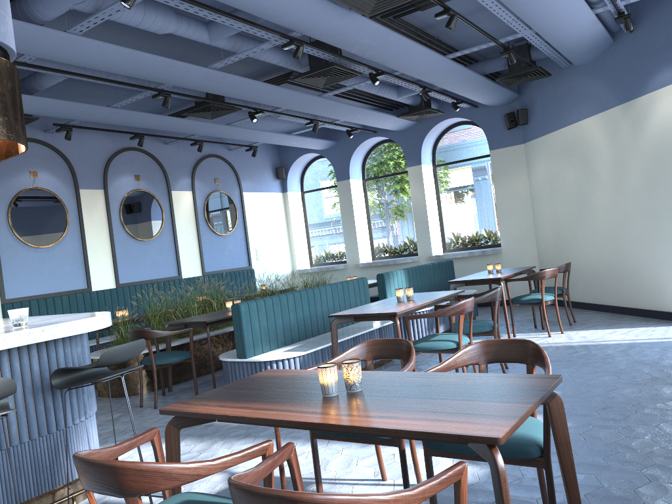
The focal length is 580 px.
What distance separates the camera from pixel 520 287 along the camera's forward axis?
9876mm

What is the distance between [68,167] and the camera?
28.1 ft

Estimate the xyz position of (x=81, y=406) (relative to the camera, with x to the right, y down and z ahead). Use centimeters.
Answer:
(-156, 95, 356)

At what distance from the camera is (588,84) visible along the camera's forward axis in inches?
309

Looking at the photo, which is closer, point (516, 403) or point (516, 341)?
point (516, 403)

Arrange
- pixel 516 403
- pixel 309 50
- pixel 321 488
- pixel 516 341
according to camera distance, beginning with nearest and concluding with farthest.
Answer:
pixel 516 403 → pixel 516 341 → pixel 321 488 → pixel 309 50

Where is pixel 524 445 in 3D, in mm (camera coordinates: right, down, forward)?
(744, 762, 2296)

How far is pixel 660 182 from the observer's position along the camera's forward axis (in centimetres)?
679

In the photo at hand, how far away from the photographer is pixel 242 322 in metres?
5.18

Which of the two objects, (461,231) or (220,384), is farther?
(461,231)

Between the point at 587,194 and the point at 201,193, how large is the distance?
6494 millimetres

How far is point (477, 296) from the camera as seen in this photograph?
5.71 meters

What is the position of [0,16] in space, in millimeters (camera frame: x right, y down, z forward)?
(-2019, -1415, 3500)

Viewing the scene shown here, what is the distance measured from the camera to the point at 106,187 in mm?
9016

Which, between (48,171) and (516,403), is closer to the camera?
(516,403)

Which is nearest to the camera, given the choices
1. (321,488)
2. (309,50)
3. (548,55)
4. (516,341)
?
(516,341)

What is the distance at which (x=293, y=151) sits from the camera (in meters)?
12.4

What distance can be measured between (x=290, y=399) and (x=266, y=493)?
3.15 ft

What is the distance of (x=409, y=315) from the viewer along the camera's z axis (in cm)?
473

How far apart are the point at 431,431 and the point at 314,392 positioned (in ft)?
2.48

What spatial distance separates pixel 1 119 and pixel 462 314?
3.47 metres

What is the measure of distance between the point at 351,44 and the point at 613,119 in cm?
373

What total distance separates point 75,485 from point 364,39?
467 centimetres
